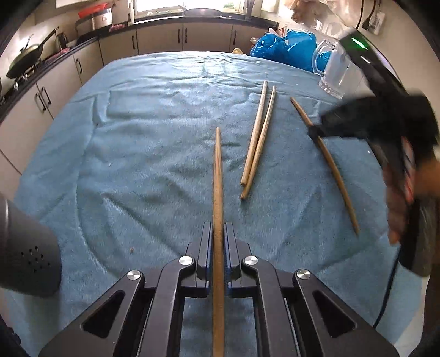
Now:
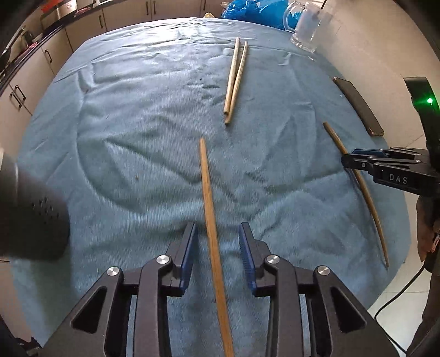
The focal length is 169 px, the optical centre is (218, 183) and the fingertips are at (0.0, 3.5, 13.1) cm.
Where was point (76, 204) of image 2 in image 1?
[69, 255]
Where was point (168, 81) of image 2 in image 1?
[183, 131]
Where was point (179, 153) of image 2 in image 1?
[183, 229]
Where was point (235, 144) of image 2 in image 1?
[249, 226]
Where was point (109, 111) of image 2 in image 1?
[113, 158]
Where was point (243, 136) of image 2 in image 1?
[260, 216]
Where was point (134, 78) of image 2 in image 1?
[147, 120]
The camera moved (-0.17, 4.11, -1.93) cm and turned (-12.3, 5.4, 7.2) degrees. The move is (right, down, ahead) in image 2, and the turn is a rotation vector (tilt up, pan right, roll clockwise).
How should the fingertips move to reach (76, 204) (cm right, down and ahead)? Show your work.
In image 1: (69, 255)
Lens distortion: too large to triangulate
Estimated depth ≈ 11.6 cm
Right of the camera ≈ -13.4 cm
Down from the camera ≈ 1.9 cm
Offset = (right, down, depth) - fingertips = (-13.4, 1.9, 11.6) - (0.0, 3.5, 13.1) = (-13.4, -1.6, -1.5) cm
If I closed now, would that point be between the fingertips? no
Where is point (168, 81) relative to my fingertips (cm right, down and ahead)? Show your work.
In image 1: (183, 131)
Lens distortion: too large to triangulate
Estimated depth ≈ 18.0 cm
Right of the camera ≈ -6.3 cm
Down from the camera ≈ -13.0 cm
Offset = (right, down, depth) - fingertips = (-6.3, -13.0, 18.0) - (0.0, 3.5, 13.1) = (-6.3, -16.5, 4.9) cm
If I closed now, would that point be between the fingertips? no
